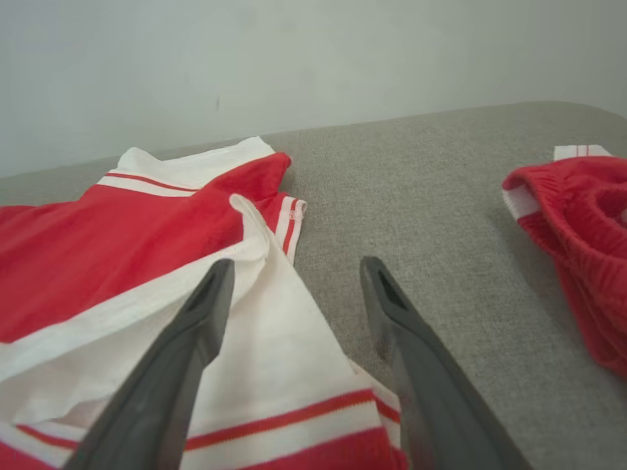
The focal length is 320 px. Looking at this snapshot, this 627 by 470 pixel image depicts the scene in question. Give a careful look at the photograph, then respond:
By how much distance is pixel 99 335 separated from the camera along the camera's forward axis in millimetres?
129

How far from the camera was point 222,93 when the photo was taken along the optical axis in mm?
457

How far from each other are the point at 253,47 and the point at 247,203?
327mm

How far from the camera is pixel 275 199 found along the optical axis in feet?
0.657

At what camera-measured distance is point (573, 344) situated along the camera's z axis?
0.125 m

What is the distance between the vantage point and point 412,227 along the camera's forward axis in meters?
0.185

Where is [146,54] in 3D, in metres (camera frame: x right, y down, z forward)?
(-0.220, -0.238, 0.425)

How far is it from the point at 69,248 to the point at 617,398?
28.7 centimetres

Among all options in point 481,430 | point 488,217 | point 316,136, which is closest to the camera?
point 481,430

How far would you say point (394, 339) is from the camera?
3.06 inches

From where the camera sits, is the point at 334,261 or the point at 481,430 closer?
the point at 481,430

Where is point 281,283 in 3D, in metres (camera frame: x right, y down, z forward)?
(-0.015, 0.024, 0.153)

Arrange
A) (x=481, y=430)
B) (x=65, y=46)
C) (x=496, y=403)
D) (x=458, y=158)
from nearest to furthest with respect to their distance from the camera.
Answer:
(x=481, y=430)
(x=496, y=403)
(x=458, y=158)
(x=65, y=46)

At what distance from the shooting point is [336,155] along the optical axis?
0.266 metres

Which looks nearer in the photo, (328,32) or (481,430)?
(481,430)

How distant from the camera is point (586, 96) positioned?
461 mm

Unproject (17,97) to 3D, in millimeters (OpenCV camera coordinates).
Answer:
(-429, -200, 448)

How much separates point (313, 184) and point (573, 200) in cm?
14.8

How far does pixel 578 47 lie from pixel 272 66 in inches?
16.01

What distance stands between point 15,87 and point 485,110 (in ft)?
2.026

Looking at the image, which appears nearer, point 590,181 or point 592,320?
point 592,320

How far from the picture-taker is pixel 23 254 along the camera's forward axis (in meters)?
0.191

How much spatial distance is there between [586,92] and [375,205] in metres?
0.472
